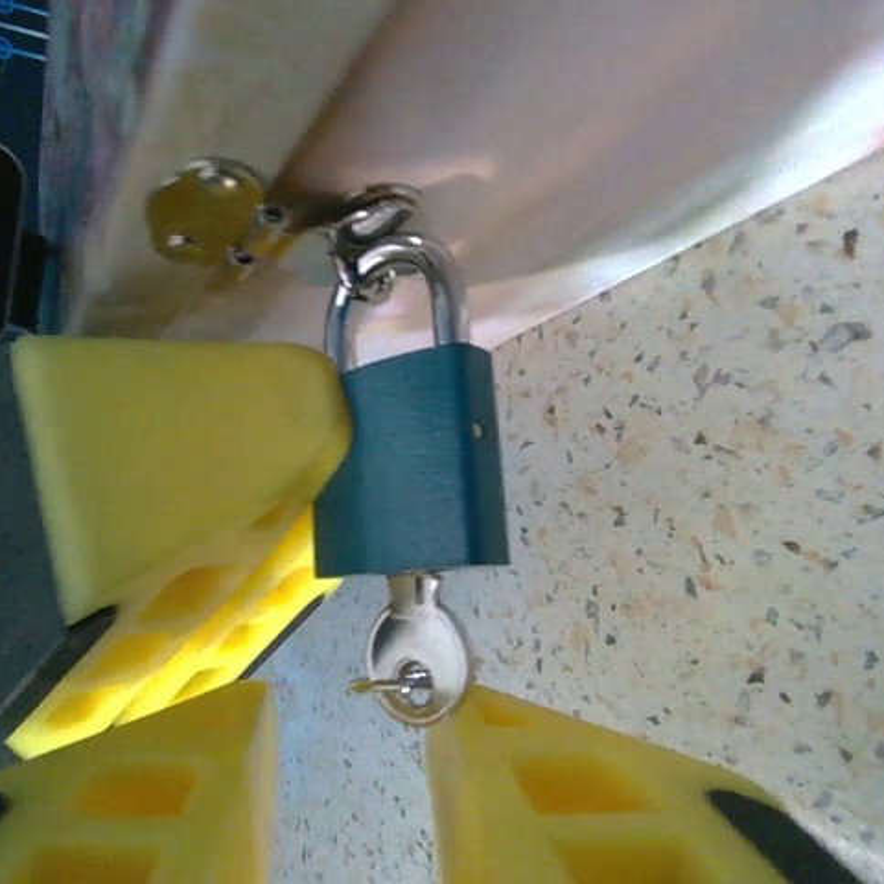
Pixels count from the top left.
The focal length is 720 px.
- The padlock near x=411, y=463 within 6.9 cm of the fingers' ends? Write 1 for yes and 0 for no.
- 1
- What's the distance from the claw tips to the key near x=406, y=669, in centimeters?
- ~1.5 cm.
